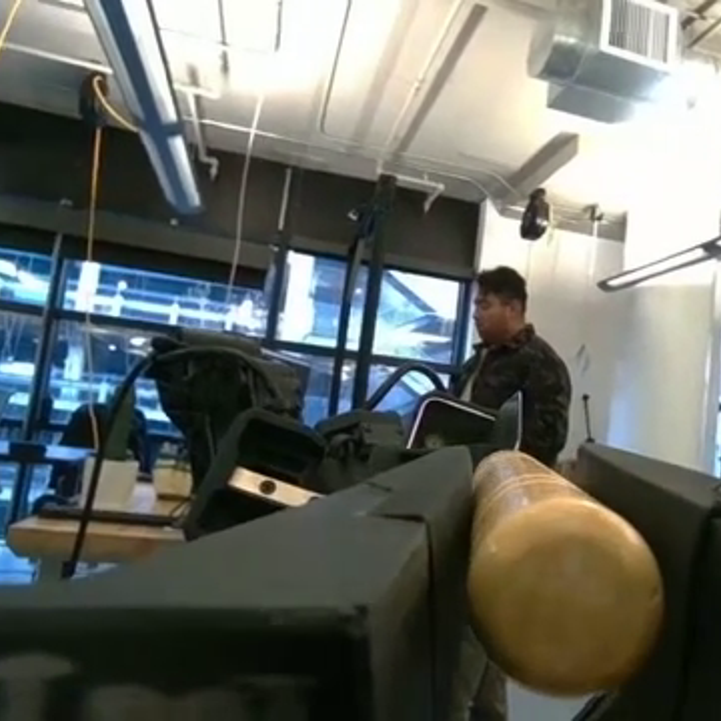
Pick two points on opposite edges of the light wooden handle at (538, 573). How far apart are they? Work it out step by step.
Actual size ≈ 1.9 cm
Edge pixels: (469, 573), (657, 573)
Apparent size = 657 - 469 = 188 px
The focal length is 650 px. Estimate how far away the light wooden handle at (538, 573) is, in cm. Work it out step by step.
Depth = focal length × actual size / apparent size = 650 × 1.9 / 188 = 6.6 cm
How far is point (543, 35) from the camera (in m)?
2.959
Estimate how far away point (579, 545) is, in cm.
6.2
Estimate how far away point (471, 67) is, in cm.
357.8
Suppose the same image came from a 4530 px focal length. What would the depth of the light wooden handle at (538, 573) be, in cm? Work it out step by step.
Depth = focal length × actual size / apparent size = 4530 × 1.9 / 188 = 45.8 cm
